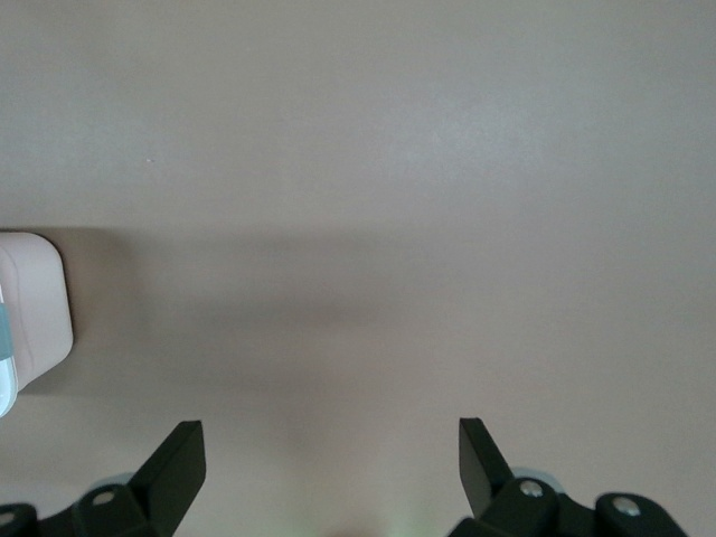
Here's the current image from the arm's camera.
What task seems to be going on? Possibly moving toward a container to pick it up
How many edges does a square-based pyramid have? Eight edges
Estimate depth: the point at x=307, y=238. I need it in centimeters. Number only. 57.9
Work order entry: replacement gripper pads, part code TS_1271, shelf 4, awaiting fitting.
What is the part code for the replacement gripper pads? TS_1271
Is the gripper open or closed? The gripper is open.
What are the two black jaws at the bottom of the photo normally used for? Gripping and holding objects
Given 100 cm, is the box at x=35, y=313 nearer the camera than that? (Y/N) Y
